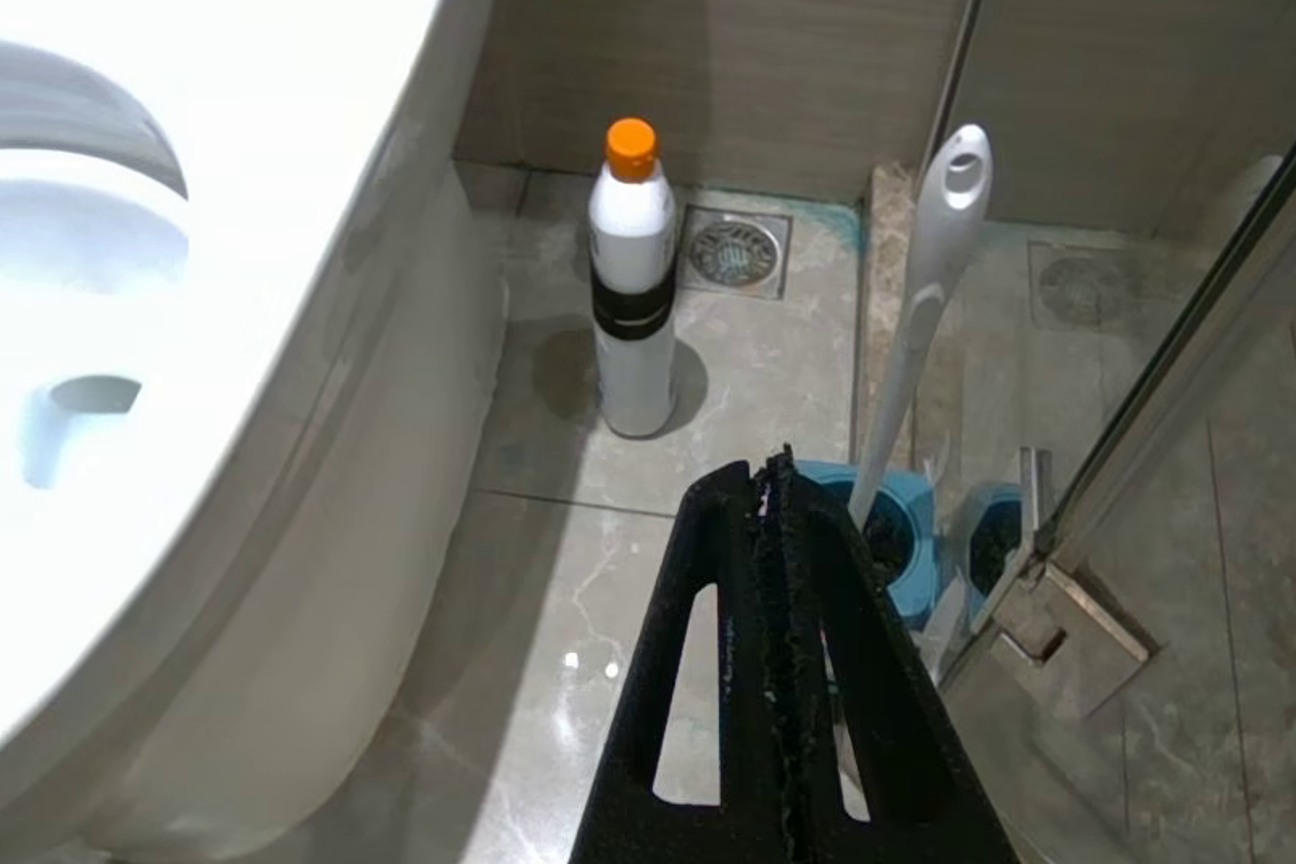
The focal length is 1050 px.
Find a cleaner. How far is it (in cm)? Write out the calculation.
Location: (634, 224)
Edges: (592, 277), (674, 277)
Size in the image = 674 - 592 = 82 px
True size: about 5.4 cm
Depth = focal length * true size / size in the image = 1050 * 5.4 / 82 = 69.1 cm
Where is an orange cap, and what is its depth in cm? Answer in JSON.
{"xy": [634, 144], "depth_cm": 63.1}
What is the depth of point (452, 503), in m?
0.788
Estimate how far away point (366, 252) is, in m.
0.439
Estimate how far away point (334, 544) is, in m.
0.633
